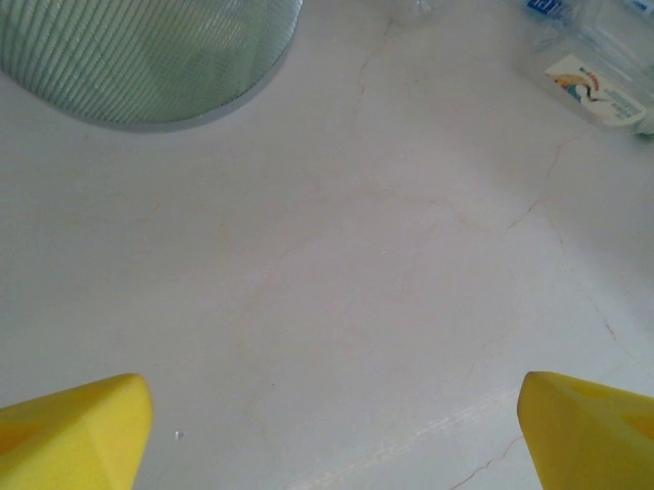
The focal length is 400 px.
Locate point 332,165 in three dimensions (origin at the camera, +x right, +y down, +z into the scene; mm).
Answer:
(4, -55, 283)

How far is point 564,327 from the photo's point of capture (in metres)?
0.29

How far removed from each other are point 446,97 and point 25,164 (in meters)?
0.29

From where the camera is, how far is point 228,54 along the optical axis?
0.715ft

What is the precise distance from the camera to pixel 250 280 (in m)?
0.26

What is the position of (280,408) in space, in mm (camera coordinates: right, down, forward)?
(-30, 104, 253)

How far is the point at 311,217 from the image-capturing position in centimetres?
27.5

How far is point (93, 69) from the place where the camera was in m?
0.19

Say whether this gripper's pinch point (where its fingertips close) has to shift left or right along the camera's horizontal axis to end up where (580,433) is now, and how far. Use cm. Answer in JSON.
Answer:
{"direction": "right", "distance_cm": 4.4}

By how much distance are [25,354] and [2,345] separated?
1.4cm

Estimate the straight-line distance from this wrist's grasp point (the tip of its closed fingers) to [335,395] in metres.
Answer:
0.18

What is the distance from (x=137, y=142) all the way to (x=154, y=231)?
6.1 centimetres

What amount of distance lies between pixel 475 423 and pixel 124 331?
23.7 cm

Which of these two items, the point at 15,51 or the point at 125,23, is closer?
the point at 125,23

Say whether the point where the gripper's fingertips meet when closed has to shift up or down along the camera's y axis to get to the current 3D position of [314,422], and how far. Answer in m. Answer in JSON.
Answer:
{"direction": "down", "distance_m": 0.078}

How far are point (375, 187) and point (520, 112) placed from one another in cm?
13.7

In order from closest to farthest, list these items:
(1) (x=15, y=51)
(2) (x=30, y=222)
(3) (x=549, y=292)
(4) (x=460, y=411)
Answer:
1. (1) (x=15, y=51)
2. (2) (x=30, y=222)
3. (4) (x=460, y=411)
4. (3) (x=549, y=292)

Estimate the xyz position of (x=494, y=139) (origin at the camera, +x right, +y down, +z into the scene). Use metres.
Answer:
(0.128, -0.081, 0.307)

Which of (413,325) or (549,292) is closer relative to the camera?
(413,325)

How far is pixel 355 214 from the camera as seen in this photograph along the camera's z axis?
11.04 inches

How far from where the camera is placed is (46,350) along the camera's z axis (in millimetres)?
236

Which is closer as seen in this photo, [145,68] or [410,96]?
[145,68]

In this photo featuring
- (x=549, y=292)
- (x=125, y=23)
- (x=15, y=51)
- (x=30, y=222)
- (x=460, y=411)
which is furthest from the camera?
(x=549, y=292)

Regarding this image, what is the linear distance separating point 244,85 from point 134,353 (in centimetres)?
18.2

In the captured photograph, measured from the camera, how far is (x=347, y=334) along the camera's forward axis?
26.7 cm

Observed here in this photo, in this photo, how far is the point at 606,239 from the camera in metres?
0.31

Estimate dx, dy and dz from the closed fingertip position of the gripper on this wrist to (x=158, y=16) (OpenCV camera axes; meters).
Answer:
(-0.072, -0.130, 0.072)
